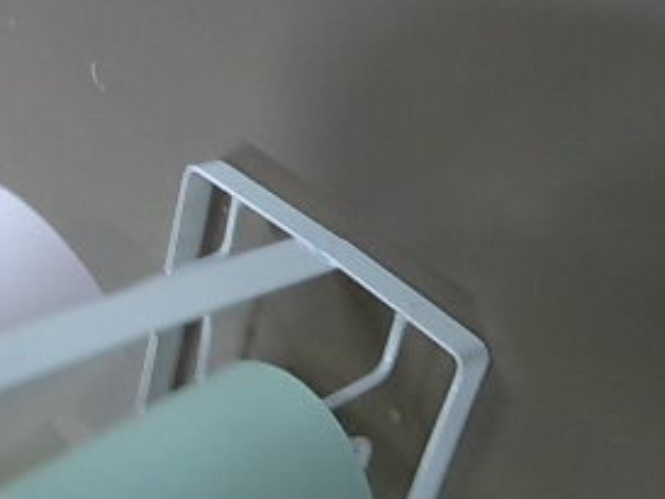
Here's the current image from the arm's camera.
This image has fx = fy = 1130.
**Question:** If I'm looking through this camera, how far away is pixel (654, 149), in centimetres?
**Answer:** Its depth is about 30.3 centimetres.

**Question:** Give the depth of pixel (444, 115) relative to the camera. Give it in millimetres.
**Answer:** Its depth is about 349 millimetres.

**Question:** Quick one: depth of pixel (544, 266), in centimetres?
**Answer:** It's roughly 35.9 centimetres from the lens.

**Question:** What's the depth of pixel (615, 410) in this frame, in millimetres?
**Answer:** Around 376 millimetres.

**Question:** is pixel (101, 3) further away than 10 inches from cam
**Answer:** Yep.

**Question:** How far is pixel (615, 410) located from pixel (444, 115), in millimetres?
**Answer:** Roughly 114 millimetres.

